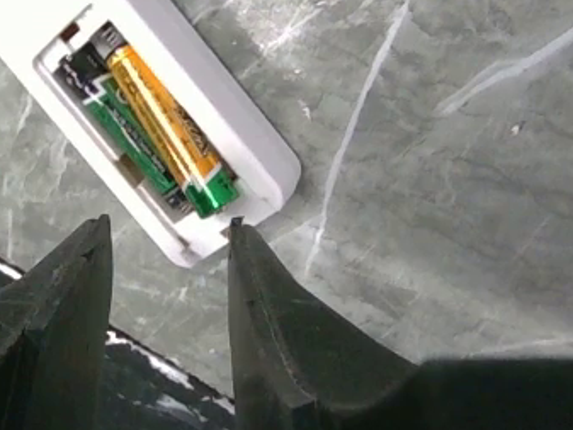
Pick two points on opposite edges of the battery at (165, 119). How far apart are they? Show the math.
Physical size ≈ 4.8 cm
Edges: (103, 26), (223, 206)
Apparent size = √((223 − 103)² + (206 − 26)²) = 216 px
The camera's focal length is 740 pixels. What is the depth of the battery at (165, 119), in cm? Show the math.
Depth = focal length × physical size ÷ apparent size = 740 × 4.8 ÷ 216 = 16.4 cm
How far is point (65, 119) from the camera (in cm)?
17.3
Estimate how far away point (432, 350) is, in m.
0.18
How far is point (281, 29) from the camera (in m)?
0.17
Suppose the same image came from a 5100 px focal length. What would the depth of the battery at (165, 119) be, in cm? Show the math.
Depth = focal length × physical size ÷ apparent size = 5100 × 4.8 ÷ 216 = 113.3 cm
